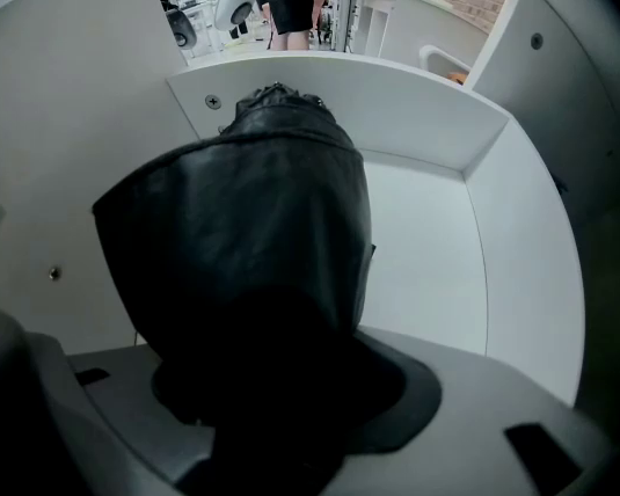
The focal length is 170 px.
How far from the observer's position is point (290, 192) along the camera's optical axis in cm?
7.1

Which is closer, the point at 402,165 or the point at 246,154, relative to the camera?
the point at 246,154

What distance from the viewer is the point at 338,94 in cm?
10.1

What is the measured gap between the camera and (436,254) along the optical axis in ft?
0.405

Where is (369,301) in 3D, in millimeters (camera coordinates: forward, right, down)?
(114, 40, 36)

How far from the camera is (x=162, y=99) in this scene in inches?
3.27

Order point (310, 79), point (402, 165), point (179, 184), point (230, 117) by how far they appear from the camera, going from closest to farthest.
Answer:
point (179, 184) → point (310, 79) → point (230, 117) → point (402, 165)

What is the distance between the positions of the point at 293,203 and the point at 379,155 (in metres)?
0.123

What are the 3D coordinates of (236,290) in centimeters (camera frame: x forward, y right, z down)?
(6.5, -2.8, 1.7)

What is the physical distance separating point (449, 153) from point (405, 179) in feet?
0.181

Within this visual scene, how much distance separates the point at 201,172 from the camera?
0.192 feet

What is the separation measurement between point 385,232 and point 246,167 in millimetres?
106

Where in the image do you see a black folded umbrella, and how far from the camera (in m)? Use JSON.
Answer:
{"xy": [255, 247], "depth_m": 0.067}

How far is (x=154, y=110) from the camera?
0.265 feet

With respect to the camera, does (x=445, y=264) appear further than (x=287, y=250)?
Yes

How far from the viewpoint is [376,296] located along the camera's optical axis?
0.377 feet

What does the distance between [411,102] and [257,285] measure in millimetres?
157

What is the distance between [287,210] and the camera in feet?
0.232

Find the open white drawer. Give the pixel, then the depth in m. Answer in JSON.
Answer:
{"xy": [429, 256], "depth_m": 0.123}
